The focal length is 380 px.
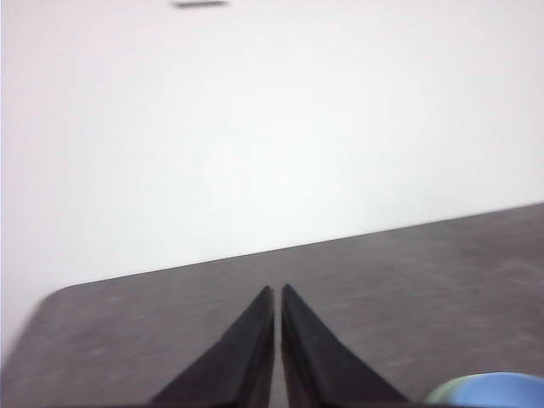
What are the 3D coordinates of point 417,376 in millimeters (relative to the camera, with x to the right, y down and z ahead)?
(170, 210, 472)

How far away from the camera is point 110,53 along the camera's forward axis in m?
0.603

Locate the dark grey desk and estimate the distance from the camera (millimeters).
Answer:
(408, 280), 661 millimeters

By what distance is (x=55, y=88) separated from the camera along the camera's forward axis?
0.604 m

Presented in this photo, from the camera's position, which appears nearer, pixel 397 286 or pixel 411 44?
pixel 397 286

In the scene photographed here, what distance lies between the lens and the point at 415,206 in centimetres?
83.5

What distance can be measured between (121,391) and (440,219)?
704 millimetres

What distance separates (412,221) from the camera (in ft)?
2.783

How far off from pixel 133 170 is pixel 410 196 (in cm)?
55.7

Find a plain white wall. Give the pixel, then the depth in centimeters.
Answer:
(273, 128), 70.2 centimeters

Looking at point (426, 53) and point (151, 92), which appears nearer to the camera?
point (151, 92)

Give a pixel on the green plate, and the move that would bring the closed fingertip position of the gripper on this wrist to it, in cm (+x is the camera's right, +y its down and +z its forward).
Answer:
[444,393], offset (17.2, 16.8, 28.2)

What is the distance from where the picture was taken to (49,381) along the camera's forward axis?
507 millimetres

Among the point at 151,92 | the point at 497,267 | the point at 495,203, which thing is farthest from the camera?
the point at 495,203

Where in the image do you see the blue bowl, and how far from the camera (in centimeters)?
[510,389], 37.9 centimeters

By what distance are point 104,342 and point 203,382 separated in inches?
22.85

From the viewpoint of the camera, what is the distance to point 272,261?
2.497ft

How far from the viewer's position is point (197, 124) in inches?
26.39

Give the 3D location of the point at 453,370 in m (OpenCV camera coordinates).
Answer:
(0.216, 0.204, 0.478)

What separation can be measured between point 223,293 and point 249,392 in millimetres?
607

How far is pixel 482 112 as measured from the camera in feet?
2.585
